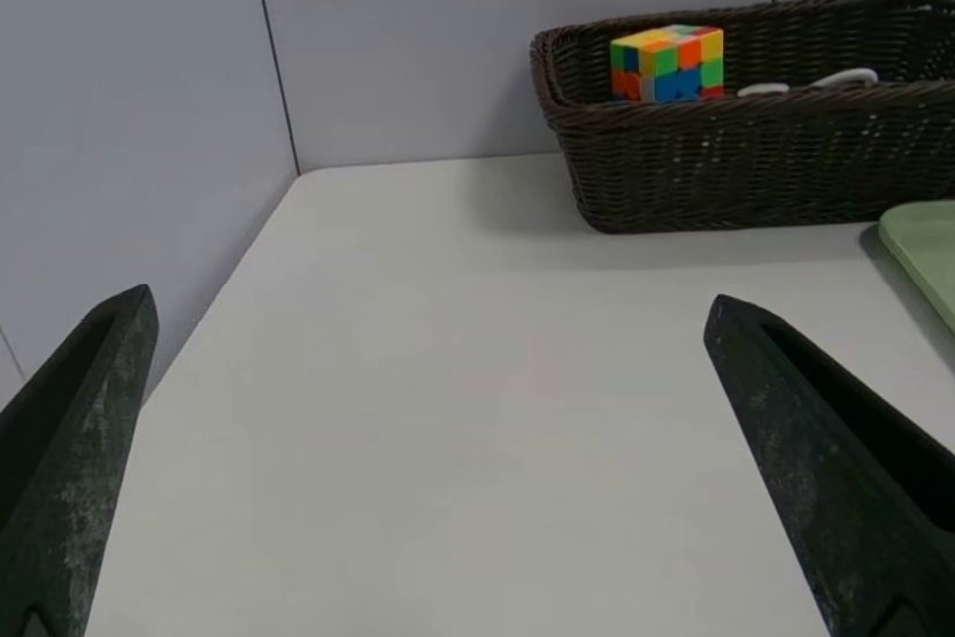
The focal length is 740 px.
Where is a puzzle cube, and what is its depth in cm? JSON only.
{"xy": [667, 61], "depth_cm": 49.5}
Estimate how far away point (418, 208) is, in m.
0.60
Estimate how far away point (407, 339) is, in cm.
44.2
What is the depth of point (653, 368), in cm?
38.4
